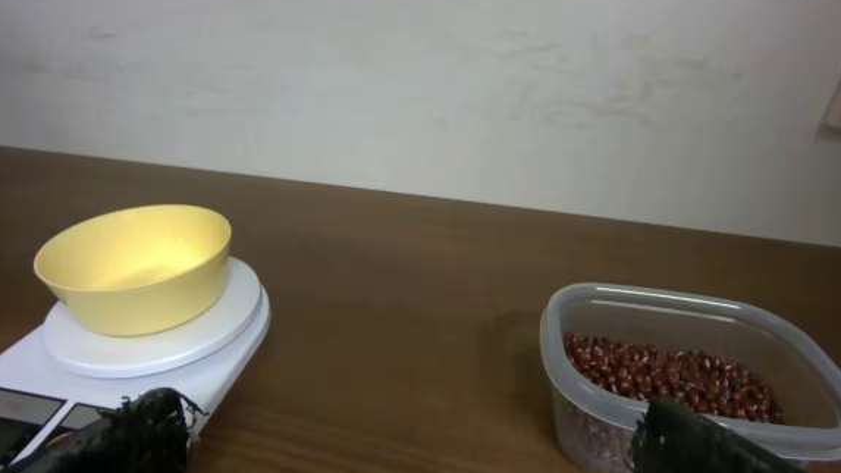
[request] Measured only along the gripper's pointing direction, how far away from the fingertips is the scale at (63, 376)?
[reply] 160 mm along the approach axis.
[request] Estimate the distance from the camera to the bowl at (132, 266).
[reply] Somewhere near 370 mm.
[request] How far left/right must the TCP travel to sit in line with the scale at (63, 376)?
[reply] Maybe 222 mm left.
[request] In this wrist-cam shot, is the bowl at (132, 266) on the left or the right side of the fingers?
[reply] Left, as far as I can tell.
